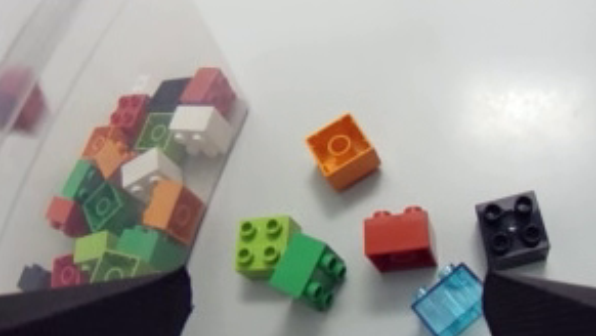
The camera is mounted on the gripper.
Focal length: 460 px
The camera is separated from the surface at (273,220) by 10.1in.
The camera is separated from the surface at (529,171) by 9.2in.
The camera is separated from the surface at (529,15) by 11.1in.
The camera is separated from the surface at (64,54) by 7.2in.
The camera is separated from the surface at (584,281) by 7.6in.
The camera is separated from the surface at (58,236) by 7.7in.
The photo places the surface at (408,164) at a depth of 10.5in.
